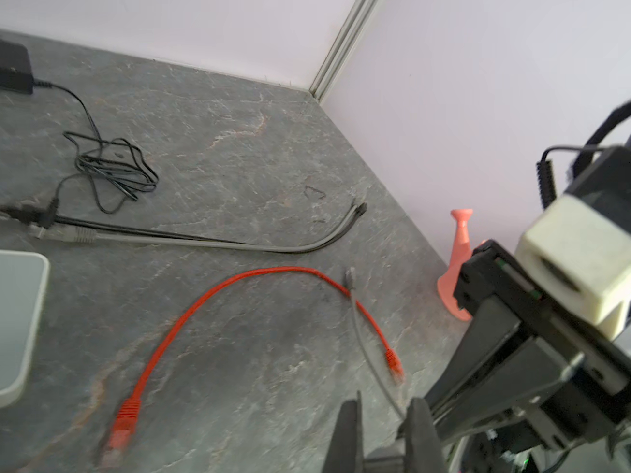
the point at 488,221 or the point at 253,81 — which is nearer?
the point at 488,221

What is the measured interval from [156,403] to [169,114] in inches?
14.98

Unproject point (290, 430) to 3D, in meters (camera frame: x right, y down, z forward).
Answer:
(-0.021, 0.175, 0.326)

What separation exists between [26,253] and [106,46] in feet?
1.246

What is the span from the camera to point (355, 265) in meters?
0.522

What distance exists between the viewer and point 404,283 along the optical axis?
560mm

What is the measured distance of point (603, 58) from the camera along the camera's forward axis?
49.7 centimetres

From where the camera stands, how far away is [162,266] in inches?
14.65

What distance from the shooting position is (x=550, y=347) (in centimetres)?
13.4

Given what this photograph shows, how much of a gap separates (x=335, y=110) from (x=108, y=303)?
2.306 ft

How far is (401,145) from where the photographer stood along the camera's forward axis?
77.4cm

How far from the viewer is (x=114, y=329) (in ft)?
1.042

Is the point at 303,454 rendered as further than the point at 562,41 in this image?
No

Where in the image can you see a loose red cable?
(241, 277)

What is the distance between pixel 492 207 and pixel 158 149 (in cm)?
62.2

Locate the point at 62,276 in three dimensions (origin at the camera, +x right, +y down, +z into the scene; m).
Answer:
(-0.210, 0.031, 0.325)

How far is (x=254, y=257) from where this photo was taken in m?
0.436

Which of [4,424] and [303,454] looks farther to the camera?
[303,454]
